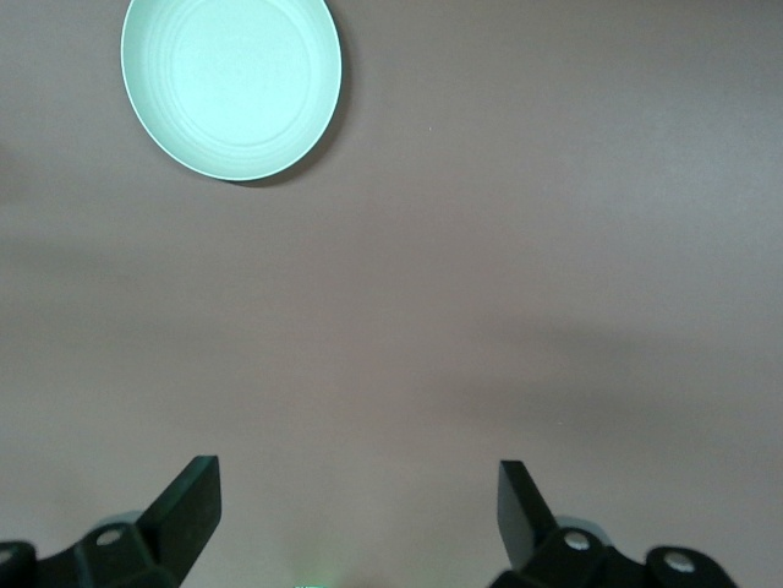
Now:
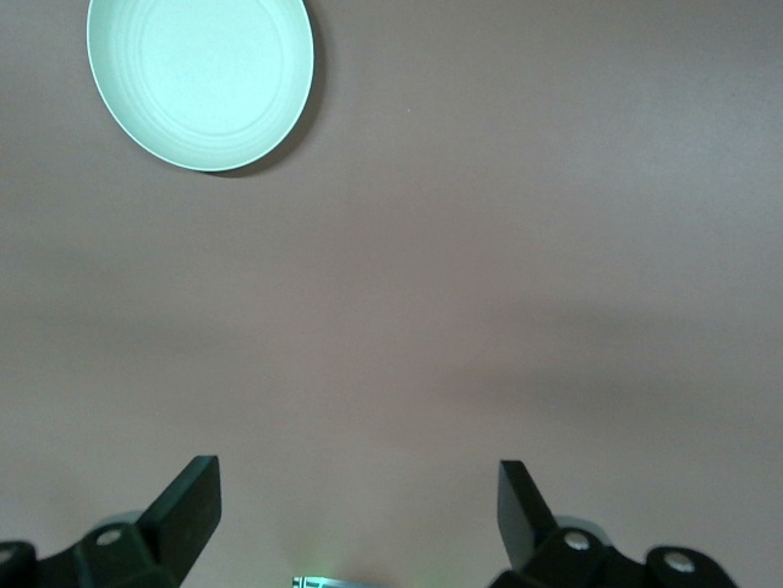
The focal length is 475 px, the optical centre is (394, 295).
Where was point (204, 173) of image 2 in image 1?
[228, 182]
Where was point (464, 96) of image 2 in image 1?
[484, 117]
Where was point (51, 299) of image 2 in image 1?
[69, 300]
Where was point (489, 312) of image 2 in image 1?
[501, 328]
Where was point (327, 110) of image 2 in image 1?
[350, 126]
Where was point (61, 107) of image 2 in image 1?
[90, 113]
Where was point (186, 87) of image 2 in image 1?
[214, 98]
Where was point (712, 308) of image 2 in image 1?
[719, 331]
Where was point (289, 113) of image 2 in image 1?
[313, 127]
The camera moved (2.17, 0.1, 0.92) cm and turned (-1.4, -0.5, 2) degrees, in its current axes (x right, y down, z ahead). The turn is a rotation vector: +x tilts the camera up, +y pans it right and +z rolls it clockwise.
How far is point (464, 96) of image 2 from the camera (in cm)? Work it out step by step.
In image 1: (484, 117)
Lens distortion: small
Corrected for the turn = (484, 117) rotated by (1.4, 0.5, -2) degrees = (483, 100)
Disparity in x = 483 - 464 = 19 px
Pixels from centre = 483 - 394 = 89 px
Depth = (focal length × move right - pixels from centre × move ahead) / disparity = (475 × 2.17 - 89 × 0.92) / 19 = (1030.75 - 81.88) / 19 = 948.87 / 19 = 49.9 cm
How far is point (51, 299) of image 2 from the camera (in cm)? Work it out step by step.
In image 1: (69, 300)
Lens distortion: small
Corrected for the turn = (69, 300) rotated by (1.4, 0.5, -2) degrees = (75, 300)
Disparity in x = 75 - 51 = 24 px
Pixels from centre = 75 - 394 = -319 px
Depth = (focal length × move right - pixels from centre × move ahead) / disparity = (475 × 2.17 - (-319) × 0.92) / 24 = (1030.75 - (-293.48)) / 24 = 1324.23 / 24 = 55.2 cm
